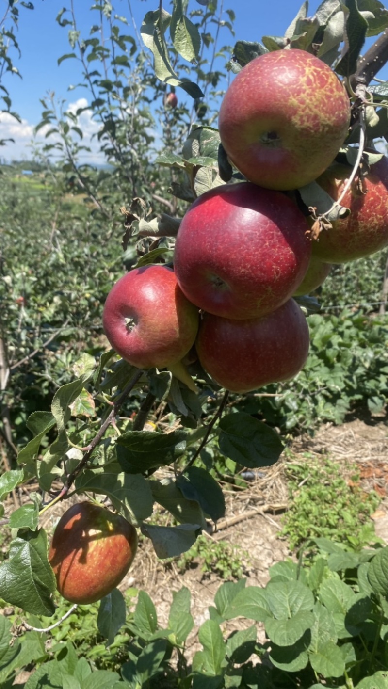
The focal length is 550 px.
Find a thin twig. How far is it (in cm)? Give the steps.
Position in the image: (95, 440)
Edges: (41, 512), (140, 369)
Apparent size = sqrt((140 - 41)^2 + (512 - 369)^2) = 174 px
True size ≈ 11.8 cm
Distance from the camera = focal length * true size / apparent size = 550 * 11.8 / 174 = 37.3 cm
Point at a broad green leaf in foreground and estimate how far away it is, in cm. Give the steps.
Position in the image: (120, 492)
Edges: (80, 474), (152, 505)
Apparent size = sqrt((152 - 80)^2 + (505 - 474)^2) = 78 px
True size ≈ 5.5 cm
Distance from the camera = focal length * true size / apparent size = 550 * 5.5 / 78 = 38.8 cm
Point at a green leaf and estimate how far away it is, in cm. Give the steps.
Position in the image: (161, 51)
Edges: (147, 12), (192, 97)
Apparent size = sqrt((192 - 147)^2 + (97 - 12)^2) = 96 px
True size ≈ 6.2 cm
Distance from the camera = focal length * true size / apparent size = 550 * 6.2 / 96 = 35.5 cm
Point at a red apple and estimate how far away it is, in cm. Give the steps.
Position in the image: (284, 119)
Edges: (260, 184), (307, 52)
Apparent size = sqrt((307 - 260)^2 + (184 - 52)^2) = 140 px
True size ≈ 7.4 cm
Distance from the camera = focal length * true size / apparent size = 550 * 7.4 / 140 = 29.1 cm
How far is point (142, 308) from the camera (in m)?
0.35
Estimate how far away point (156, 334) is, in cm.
34.8
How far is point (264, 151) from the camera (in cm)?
29.7
